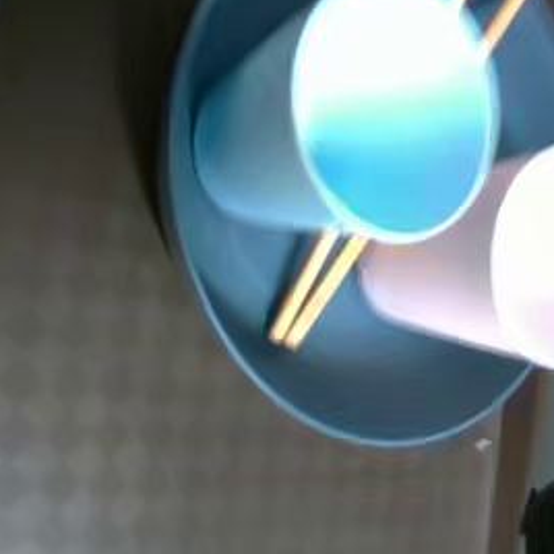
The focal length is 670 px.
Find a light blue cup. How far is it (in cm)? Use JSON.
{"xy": [348, 122], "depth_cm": 23.4}
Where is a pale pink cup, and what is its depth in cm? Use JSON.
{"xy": [497, 278], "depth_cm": 22.2}
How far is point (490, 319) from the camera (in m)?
0.228
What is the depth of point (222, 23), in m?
0.224
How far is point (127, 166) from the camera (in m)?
0.242
